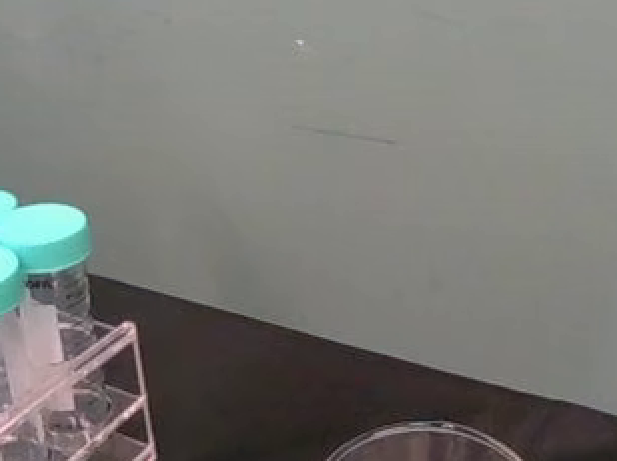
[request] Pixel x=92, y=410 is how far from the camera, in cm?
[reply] Estimated at 33.1cm.
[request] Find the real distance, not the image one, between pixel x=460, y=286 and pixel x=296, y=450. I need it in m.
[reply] Approximately 0.495m.
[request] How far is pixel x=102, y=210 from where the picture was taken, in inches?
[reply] Roughly 40.7in.
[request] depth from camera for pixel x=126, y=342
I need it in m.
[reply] It's roughly 0.331m from the lens.
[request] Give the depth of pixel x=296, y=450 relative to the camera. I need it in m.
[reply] It's about 0.371m away.
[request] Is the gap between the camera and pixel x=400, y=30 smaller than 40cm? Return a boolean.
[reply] False
